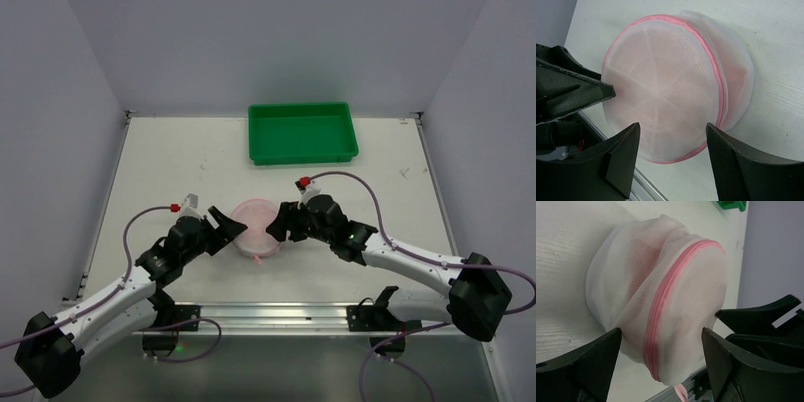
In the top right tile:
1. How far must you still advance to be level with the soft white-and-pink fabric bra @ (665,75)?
Roughly 0.039 m
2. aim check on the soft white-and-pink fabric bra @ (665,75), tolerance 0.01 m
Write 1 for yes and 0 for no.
0
